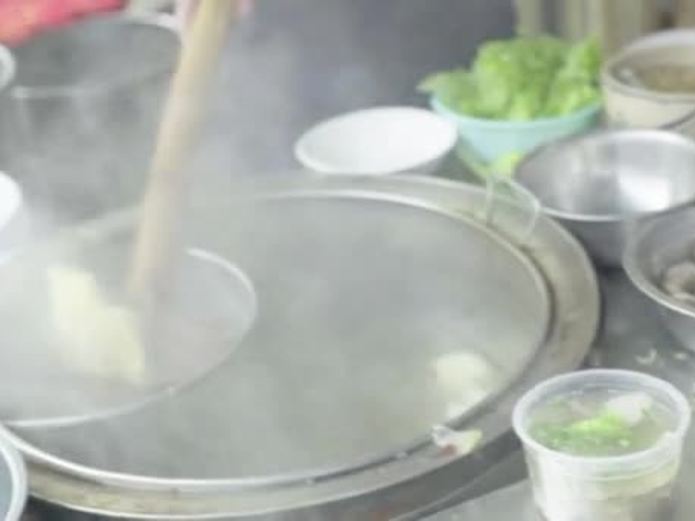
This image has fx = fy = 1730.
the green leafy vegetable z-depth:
8.3 feet
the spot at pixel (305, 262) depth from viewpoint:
7.6 feet
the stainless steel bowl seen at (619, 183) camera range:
7.7 feet
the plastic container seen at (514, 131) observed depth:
8.1 feet
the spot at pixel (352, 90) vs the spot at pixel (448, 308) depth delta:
1.7 feet
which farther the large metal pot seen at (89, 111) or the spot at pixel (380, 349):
The large metal pot seen at (89, 111)
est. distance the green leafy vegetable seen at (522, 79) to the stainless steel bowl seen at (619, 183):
0.9 feet
